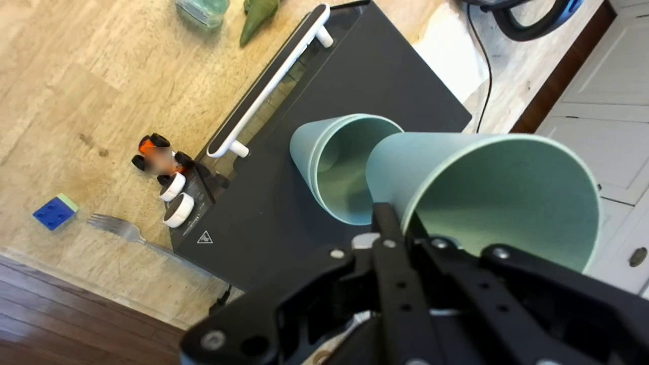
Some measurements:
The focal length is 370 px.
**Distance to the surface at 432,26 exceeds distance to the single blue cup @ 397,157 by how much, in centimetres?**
45.4 centimetres

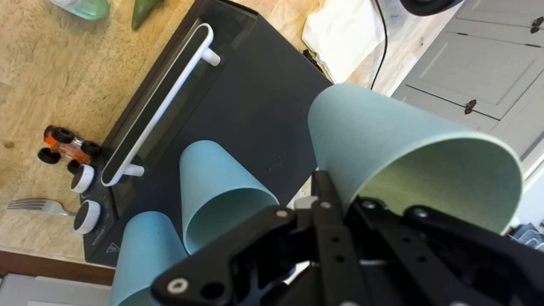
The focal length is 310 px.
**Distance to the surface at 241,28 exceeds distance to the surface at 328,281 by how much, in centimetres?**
26.2 centimetres

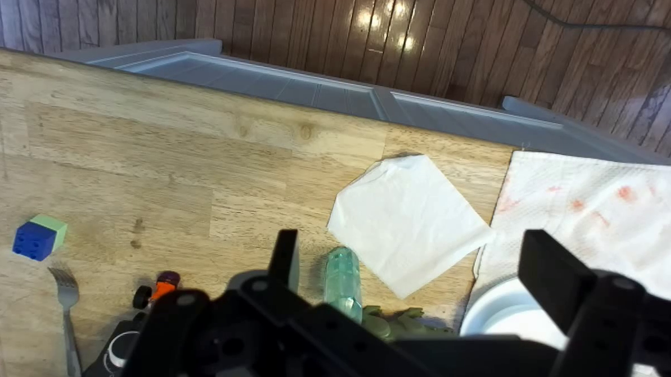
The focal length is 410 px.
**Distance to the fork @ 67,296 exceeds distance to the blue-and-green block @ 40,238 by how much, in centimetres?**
7.1 centimetres

